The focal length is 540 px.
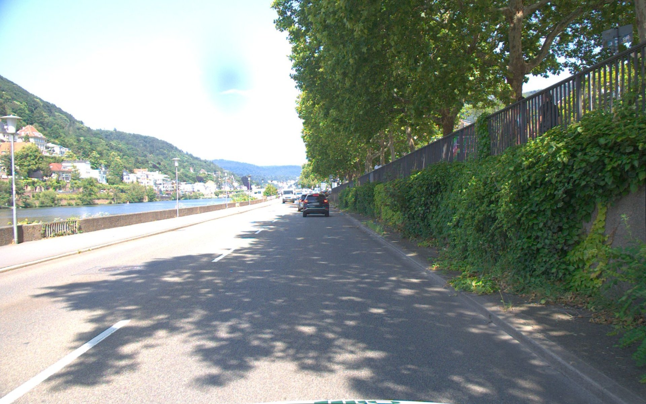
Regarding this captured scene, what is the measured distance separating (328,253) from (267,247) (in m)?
2.43

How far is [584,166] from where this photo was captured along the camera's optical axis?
5.91 metres

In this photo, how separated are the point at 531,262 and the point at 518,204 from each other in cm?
83

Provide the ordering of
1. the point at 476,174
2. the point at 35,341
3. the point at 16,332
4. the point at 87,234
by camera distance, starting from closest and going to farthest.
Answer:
1. the point at 35,341
2. the point at 16,332
3. the point at 476,174
4. the point at 87,234

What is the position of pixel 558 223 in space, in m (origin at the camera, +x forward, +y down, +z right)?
(7.13, 0.31, 3.02)

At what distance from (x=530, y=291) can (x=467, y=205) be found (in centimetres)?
264

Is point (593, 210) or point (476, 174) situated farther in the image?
point (476, 174)

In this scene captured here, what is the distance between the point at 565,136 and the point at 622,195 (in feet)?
3.05

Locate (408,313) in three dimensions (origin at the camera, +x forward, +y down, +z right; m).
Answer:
(7.01, 1.42, 1.04)

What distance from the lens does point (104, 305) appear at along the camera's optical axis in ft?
25.2

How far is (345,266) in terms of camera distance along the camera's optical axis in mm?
11595

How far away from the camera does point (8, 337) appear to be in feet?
20.1

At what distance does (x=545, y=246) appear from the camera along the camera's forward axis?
7.53 meters

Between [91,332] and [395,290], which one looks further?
[395,290]

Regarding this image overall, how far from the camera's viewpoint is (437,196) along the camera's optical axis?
1381 cm

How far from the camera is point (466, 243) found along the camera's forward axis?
1109 cm

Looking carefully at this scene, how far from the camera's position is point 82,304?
7.85 meters

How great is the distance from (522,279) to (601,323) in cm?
199

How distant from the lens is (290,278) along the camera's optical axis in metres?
9.81

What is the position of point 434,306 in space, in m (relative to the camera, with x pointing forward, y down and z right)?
(7.45, 1.41, 1.45)

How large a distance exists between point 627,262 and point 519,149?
175 inches

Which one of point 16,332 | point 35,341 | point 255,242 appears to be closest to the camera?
point 35,341

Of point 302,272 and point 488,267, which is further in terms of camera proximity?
point 302,272
